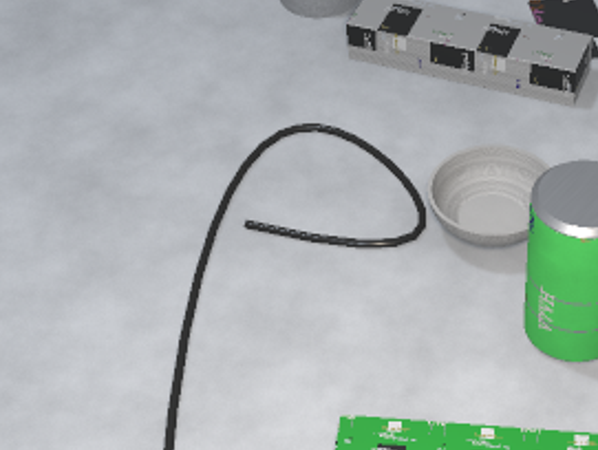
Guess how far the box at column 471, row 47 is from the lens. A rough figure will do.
1049 millimeters
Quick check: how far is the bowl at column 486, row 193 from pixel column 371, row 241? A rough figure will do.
94 millimeters
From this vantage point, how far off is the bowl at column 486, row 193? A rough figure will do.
979 millimeters
